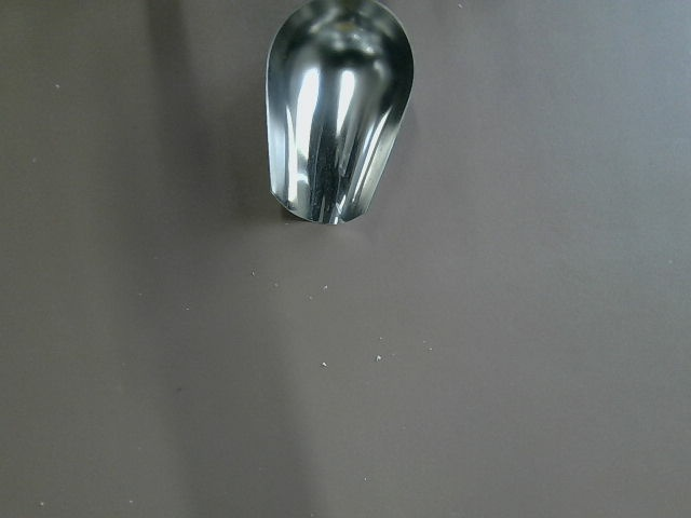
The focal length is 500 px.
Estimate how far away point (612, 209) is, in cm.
36.1
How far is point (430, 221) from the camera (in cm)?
36.2
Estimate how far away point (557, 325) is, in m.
0.360
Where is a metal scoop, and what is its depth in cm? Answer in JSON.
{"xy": [339, 67], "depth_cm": 33.0}
